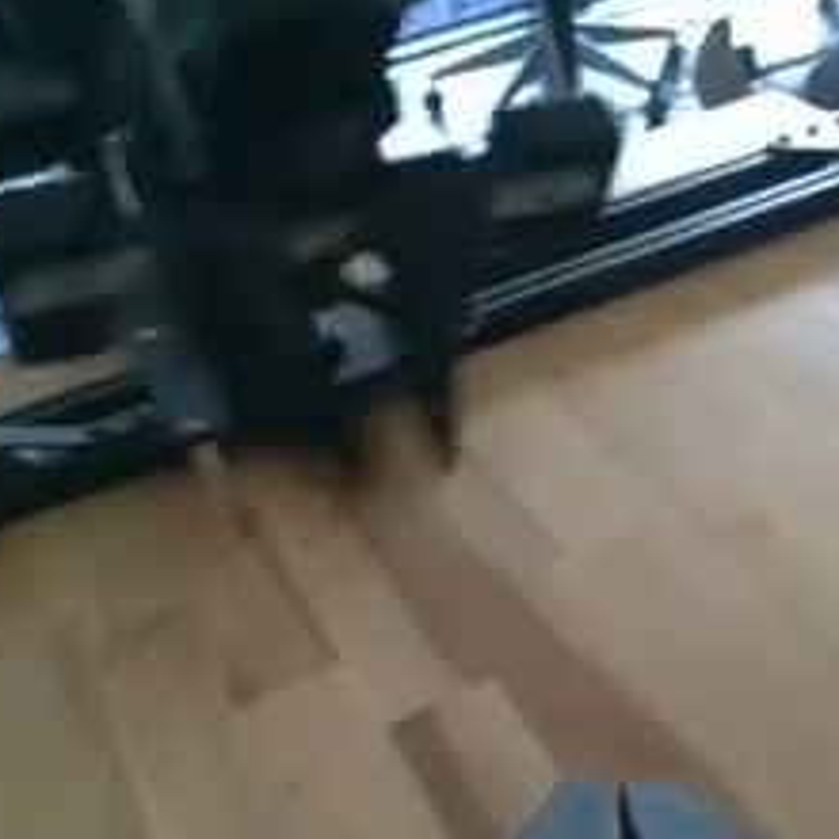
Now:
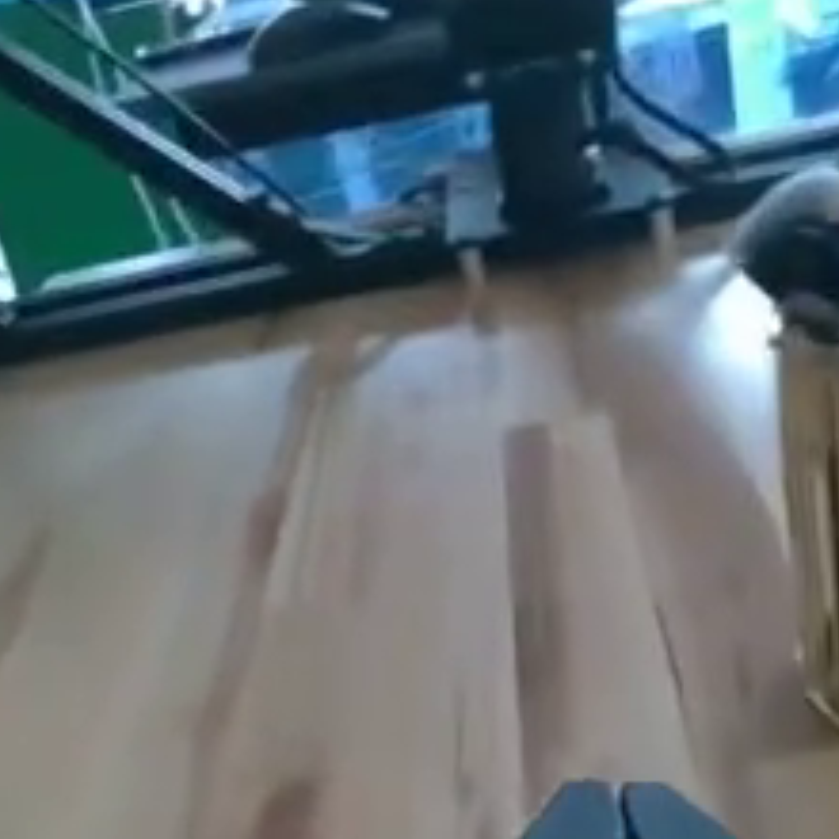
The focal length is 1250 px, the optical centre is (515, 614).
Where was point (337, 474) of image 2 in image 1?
[203, 827]
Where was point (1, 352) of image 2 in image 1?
out of view
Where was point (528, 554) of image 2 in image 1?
out of view
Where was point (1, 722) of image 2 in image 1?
out of view
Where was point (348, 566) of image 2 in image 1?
out of view
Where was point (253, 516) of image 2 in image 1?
out of view
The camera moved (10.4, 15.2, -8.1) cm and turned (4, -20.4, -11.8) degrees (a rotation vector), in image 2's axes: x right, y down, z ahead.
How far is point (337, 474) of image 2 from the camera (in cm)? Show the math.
In image 1: (203, 827)
Lens distortion: small
With the camera's turn undone = (203, 827) rotated by (-4, 20.4, 11.8) degrees = (606, 888)
Disparity in y = 888 - 474 = 414 px
Pixels from centre = 888 - 614 = 274 px
Depth = (focal length * move down - pixels from centre * move ahead) / disparity = (1250 * 15.2 - 274 * (-8.1)) / 414 = (19000 - (-2219.4)) / 414 = 21219.4 / 414 = 51.3 cm
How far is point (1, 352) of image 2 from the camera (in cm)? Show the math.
In image 1: out of view, so can't triangulate
Estimated depth ≈ 71.8 cm
